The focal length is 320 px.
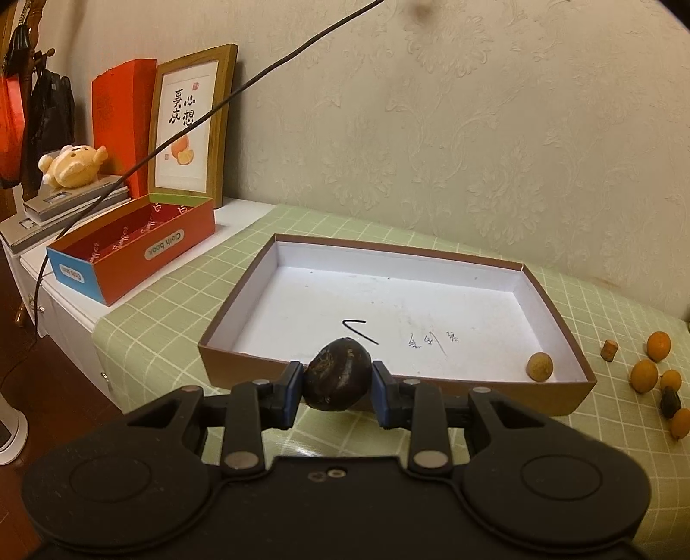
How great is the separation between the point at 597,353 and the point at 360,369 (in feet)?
1.149

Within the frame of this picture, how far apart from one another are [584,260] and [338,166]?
48.7cm

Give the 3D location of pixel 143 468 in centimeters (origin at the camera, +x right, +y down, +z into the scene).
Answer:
(-4.2, 3.7, 5.1)

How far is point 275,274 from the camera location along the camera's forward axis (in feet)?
1.308

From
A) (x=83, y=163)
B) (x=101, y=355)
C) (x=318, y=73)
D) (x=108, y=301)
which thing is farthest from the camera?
(x=83, y=163)

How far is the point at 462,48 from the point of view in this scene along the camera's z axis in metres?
0.370

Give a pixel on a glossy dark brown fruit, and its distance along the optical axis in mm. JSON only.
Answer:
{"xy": [337, 373], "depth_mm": 134}

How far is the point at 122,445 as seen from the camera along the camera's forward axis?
0.056 meters

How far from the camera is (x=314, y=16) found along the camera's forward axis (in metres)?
0.419

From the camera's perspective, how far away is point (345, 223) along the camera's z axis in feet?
1.751

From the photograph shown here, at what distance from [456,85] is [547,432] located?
522 millimetres

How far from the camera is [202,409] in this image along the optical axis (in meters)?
0.086

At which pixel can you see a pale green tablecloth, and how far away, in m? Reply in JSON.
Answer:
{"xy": [173, 319], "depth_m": 0.308}

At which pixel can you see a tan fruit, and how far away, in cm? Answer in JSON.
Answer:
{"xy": [539, 366], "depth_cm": 25.1}

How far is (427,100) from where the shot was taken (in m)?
0.442

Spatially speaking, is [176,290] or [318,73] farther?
[318,73]

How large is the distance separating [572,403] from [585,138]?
419mm

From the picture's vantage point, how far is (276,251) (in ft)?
1.314

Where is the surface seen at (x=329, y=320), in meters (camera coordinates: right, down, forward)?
(-0.010, 0.029, 0.328)

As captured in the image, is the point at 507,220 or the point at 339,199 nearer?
the point at 507,220
